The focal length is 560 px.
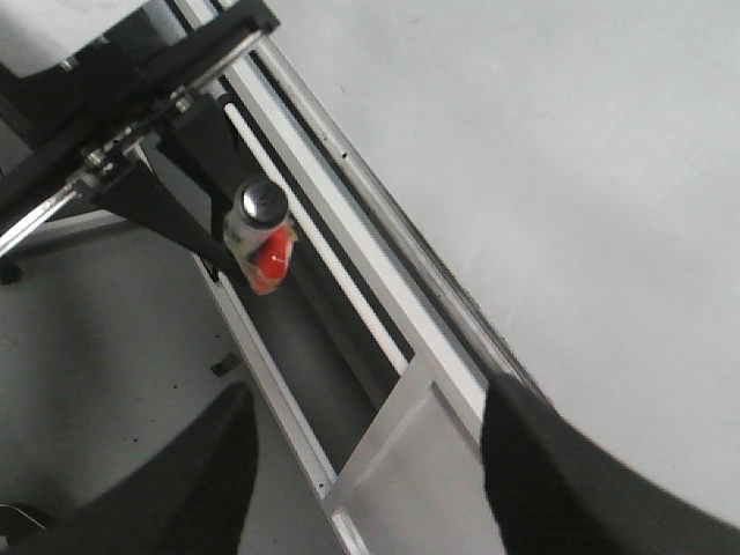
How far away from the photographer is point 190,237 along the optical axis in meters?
0.22

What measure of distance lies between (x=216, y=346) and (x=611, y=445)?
1.02m

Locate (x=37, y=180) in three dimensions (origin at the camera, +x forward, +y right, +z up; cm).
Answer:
(20.1, -11.9, 3.0)

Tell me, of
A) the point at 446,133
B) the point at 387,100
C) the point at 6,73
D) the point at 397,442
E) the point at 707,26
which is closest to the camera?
the point at 707,26

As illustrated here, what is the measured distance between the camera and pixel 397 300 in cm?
35.1

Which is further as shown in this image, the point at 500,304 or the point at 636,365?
the point at 500,304

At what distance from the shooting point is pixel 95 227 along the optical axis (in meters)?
1.23

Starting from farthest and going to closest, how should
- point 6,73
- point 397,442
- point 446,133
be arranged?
1. point 397,442
2. point 446,133
3. point 6,73

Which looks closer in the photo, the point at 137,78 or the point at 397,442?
the point at 137,78

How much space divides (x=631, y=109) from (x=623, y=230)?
0.140 feet

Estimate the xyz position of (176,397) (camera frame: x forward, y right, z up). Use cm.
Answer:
(108.2, -37.7, -25.0)

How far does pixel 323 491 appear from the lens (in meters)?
0.60

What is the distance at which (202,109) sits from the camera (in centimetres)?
21.8

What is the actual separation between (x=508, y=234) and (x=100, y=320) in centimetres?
107.6

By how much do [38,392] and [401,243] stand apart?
958 mm

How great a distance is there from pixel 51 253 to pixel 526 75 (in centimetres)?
122.3

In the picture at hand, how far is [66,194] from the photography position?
21.2cm

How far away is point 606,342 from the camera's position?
22.8 centimetres

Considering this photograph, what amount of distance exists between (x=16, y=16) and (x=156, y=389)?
3.404 feet

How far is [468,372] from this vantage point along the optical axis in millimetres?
326

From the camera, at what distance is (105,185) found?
203 millimetres

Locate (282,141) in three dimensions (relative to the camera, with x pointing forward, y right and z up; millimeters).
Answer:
(418, -68, 91)

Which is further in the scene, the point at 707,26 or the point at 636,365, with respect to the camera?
the point at 636,365
